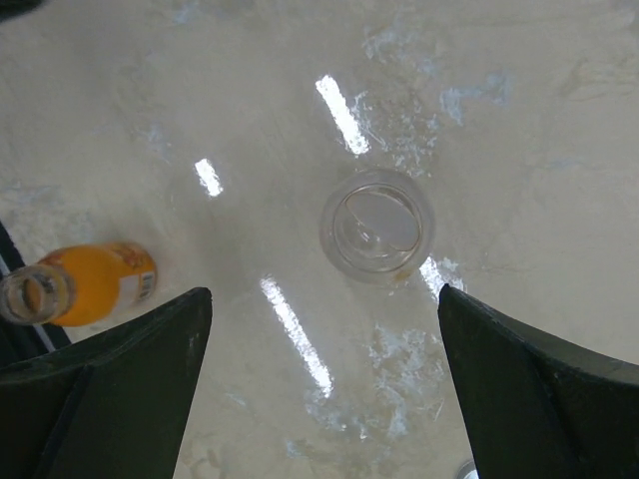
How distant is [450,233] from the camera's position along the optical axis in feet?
1.102

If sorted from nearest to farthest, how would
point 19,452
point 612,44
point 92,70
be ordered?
1. point 19,452
2. point 612,44
3. point 92,70

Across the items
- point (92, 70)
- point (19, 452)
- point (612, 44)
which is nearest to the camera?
point (19, 452)

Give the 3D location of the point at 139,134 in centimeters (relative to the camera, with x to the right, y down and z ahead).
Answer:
(-17.2, -10.2, 35.7)

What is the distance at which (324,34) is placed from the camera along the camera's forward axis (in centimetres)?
33.4

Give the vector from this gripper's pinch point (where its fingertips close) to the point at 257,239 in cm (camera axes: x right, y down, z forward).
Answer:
(-6.2, -2.4, 20.4)

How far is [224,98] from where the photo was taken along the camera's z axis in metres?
0.347

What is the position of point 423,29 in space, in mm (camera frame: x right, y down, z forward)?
(81, -181, 326)

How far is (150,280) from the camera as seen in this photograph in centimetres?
35.2

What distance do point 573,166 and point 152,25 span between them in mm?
385

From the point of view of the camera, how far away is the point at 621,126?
0.316 meters

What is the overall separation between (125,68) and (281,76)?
145 mm

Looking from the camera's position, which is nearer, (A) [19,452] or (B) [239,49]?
(A) [19,452]

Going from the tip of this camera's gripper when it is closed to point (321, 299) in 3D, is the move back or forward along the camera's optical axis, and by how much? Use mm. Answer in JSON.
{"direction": "forward", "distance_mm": 202}

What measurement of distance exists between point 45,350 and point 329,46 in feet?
1.300

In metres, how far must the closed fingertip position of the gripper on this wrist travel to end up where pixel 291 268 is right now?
0.205

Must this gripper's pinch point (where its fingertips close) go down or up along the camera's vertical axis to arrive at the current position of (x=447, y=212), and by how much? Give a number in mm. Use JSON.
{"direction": "up", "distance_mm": 46}

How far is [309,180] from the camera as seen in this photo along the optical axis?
1.130 feet

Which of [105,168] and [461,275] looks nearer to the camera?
[461,275]

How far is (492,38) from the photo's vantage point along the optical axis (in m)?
0.321

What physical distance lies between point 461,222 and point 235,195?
200 mm

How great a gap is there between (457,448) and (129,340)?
13.58 inches

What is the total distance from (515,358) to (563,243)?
0.286 meters

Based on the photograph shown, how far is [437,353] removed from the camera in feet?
1.130

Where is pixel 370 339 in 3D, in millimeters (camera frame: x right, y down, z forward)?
(39, 84, 349)

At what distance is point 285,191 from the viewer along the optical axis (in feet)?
1.140
